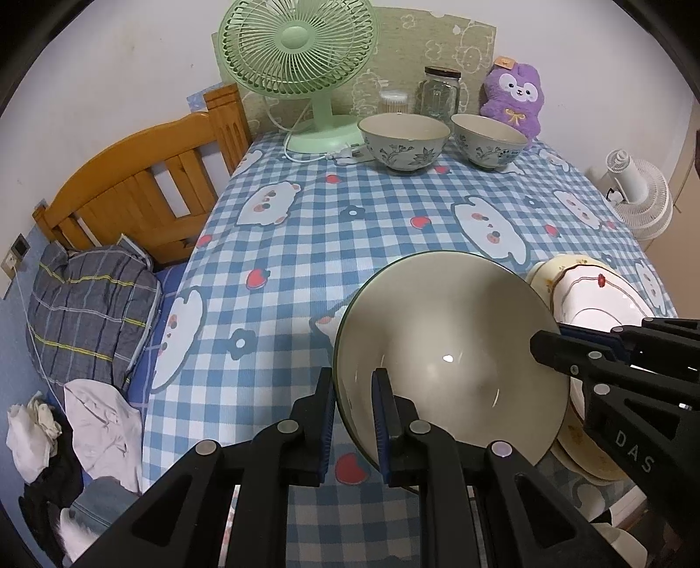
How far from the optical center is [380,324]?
13.7 cm

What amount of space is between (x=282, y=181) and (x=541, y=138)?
701mm

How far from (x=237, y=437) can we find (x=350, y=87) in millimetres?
625

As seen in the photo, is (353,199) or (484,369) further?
(353,199)

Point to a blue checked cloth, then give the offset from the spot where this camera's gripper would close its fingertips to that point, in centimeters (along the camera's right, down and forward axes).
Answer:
[350,244], offset (-0.2, -9.6, 13.5)

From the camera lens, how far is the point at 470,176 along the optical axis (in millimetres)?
340

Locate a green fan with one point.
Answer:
(297, 48)

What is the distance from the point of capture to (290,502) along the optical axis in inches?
5.59

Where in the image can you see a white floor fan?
(639, 196)

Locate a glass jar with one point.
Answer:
(440, 91)

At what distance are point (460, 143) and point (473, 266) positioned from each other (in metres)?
0.307

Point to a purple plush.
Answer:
[516,98]

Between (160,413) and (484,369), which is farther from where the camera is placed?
(160,413)

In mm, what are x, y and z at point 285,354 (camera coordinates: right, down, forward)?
(-53, 38, 204)

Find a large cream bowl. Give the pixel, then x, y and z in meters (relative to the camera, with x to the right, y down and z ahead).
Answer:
(451,349), at (0.059, 0.027, 0.153)

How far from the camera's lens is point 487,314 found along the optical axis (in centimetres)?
14.7

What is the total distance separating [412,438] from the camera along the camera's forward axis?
0.243 ft

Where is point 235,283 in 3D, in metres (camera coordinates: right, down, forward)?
(-0.115, -0.022, 0.246)

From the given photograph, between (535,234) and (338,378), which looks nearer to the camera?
(338,378)

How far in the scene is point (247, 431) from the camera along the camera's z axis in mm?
170

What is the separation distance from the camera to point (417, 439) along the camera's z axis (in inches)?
2.85

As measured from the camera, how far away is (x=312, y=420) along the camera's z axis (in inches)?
3.26

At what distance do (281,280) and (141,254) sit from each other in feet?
2.416
